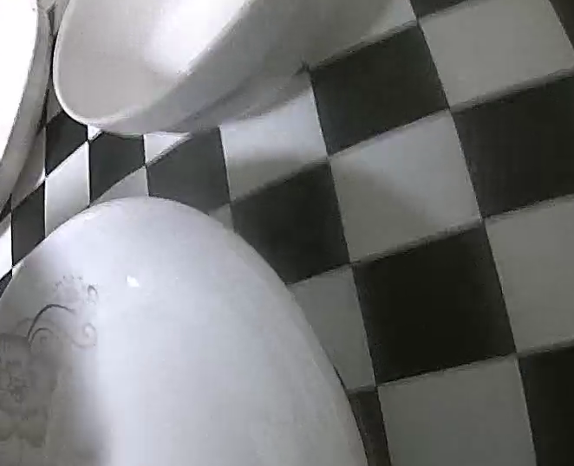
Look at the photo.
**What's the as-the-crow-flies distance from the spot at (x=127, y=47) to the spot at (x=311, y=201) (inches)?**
4.3 in

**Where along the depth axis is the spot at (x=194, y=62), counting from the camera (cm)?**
14.0 cm

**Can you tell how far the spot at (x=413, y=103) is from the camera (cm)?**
16.7 cm

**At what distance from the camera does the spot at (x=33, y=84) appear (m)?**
0.290 m

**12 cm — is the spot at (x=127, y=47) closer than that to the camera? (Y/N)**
N

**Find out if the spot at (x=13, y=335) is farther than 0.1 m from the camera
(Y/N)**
Y

